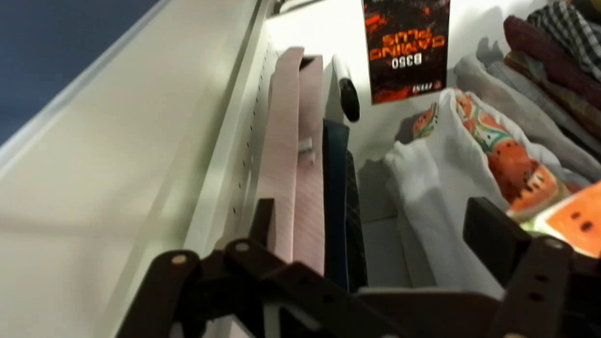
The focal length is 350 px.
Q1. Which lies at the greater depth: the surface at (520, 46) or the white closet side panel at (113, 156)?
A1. surface at (520, 46)

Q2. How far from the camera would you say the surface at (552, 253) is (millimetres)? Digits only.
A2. 110

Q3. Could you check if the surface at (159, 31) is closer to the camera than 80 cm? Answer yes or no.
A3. yes

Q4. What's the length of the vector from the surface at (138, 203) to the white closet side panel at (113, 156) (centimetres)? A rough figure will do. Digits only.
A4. 3

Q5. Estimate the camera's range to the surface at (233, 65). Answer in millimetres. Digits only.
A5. 496

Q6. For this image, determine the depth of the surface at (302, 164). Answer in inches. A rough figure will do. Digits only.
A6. 12

